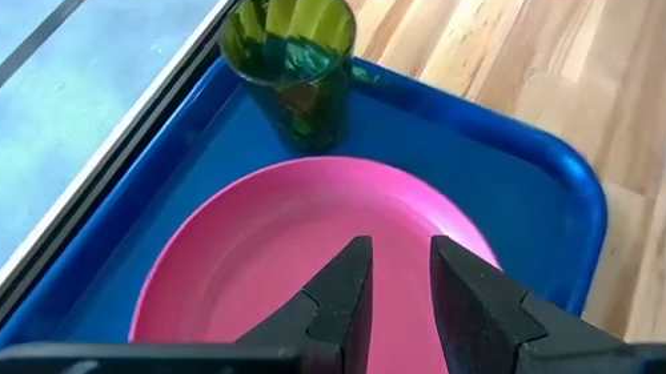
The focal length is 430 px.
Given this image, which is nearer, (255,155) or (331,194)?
(331,194)

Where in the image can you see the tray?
(544, 179)

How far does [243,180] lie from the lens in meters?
0.322

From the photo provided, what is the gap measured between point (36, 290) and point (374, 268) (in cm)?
24.6

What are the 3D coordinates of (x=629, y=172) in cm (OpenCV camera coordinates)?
(24.9, -1.2, 34.1)

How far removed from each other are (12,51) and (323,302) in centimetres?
197.6

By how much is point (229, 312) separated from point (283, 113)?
0.148 m

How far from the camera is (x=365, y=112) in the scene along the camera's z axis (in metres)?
0.387

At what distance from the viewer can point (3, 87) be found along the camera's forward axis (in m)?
1.546

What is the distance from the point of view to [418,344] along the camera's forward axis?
0.297 metres

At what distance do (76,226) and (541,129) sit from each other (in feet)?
1.246

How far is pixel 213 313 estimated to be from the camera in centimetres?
31.5

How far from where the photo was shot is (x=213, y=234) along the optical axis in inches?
12.68

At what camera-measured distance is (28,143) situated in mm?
1448

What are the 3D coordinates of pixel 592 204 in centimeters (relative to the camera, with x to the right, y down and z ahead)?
(19.7, 1.3, 31.2)

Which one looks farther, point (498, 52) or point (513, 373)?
point (498, 52)

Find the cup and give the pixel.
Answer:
(292, 52)

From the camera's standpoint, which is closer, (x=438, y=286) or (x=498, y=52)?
(x=438, y=286)

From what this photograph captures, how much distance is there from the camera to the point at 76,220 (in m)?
0.353

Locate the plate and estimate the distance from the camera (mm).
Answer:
(271,258), 328 mm
